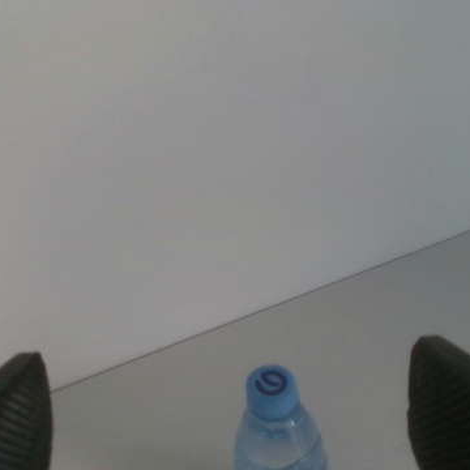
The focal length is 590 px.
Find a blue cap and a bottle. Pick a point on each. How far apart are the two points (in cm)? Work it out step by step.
Blue cap: at (270, 383), depth ≈ 35.7 cm
Bottle: at (278, 444), depth ≈ 37.1 cm
Offset across the image ≈ 4.2 cm
Depth offset = 37.1 - 35.7 = 1.4 cm
Total distance = √(offset across the image² + depth offset²) = √(4.2² + 1.4²) = 4.4 cm
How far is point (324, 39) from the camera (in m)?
0.53
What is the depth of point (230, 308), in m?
0.65
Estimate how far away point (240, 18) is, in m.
0.49
